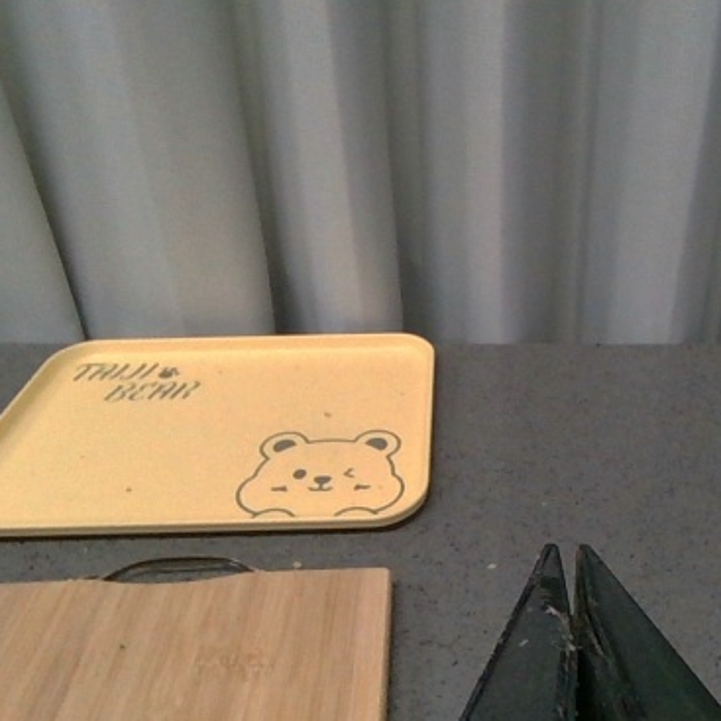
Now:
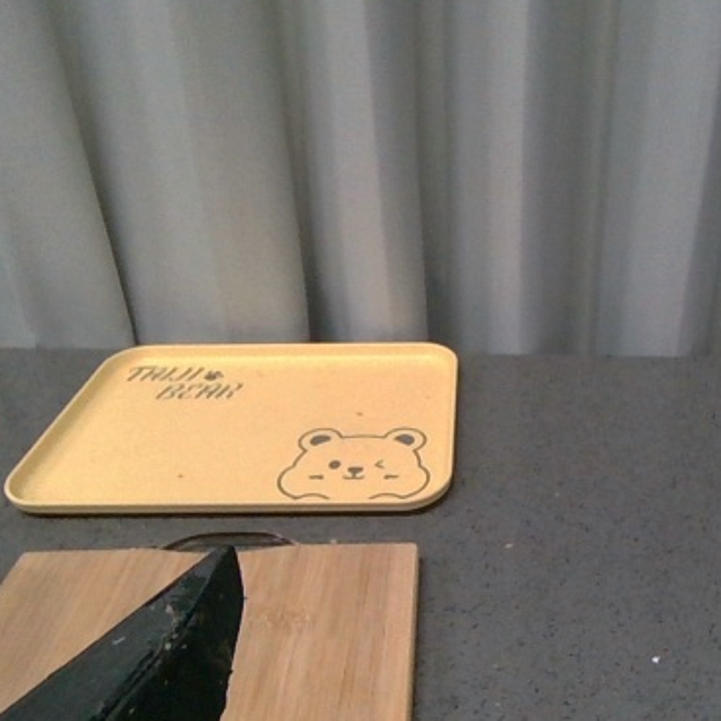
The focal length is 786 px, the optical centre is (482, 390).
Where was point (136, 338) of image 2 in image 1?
[85, 331]
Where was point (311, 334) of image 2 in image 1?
[276, 324]
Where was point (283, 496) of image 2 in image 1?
[242, 512]
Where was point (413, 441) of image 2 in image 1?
[386, 445]
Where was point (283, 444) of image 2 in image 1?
[243, 452]
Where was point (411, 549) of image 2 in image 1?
[383, 574]
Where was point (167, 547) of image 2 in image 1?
[110, 577]
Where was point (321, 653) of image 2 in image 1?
[278, 704]
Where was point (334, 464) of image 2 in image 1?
[299, 474]
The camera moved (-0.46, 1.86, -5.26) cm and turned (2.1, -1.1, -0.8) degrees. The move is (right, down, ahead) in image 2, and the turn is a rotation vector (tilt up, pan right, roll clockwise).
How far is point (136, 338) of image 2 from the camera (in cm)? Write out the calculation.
Same point in image 1: (85, 331)
Lens distortion: small
Without the rotation = (85, 331) rotated by (-2.1, 1.1, 0.8) degrees = (105, 355)
Parallax in x = 105 - 136 = -31 px
Pixels from centre = 105 - 482 = -377 px
Depth = (focal length * move right - pixels from centre * move ahead) / parallax = (786 * (-0.46) - (-377) * (-5.26)) / (-31) = (-361.56 - 1983.02) / (-31) = -2344.58 / (-31) = 75.6 cm
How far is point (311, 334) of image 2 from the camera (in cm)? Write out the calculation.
Same point in image 1: (276, 324)
Lens distortion: small
Without the rotation = (276, 324) rotated by (-2.1, 1.1, 0.8) degrees = (293, 350)
Parallax in x = 293 - 311 = -18 px
Pixels from centre = 293 - 482 = -189 px
Depth = (focal length * move right - pixels from centre * move ahead) / parallax = (786 * (-0.46) - (-189) * (-5.26)) / (-18) = (-361.56 - 994.14) / (-18) = -1355.7 / (-18) = 75.3 cm
